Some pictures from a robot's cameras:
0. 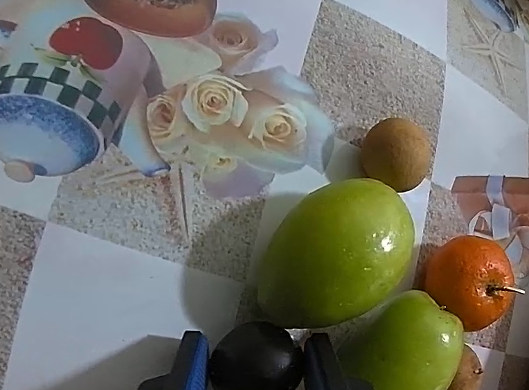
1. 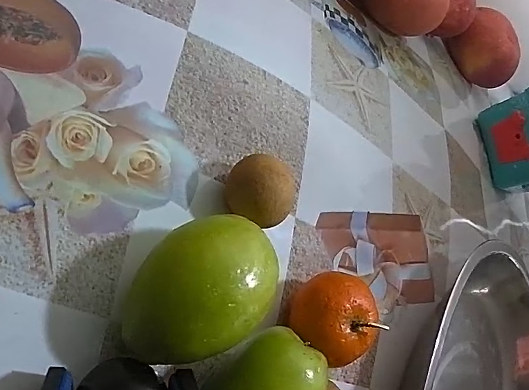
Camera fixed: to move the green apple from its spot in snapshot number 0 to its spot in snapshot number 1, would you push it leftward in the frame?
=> yes
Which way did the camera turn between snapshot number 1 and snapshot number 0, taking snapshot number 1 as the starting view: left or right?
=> left
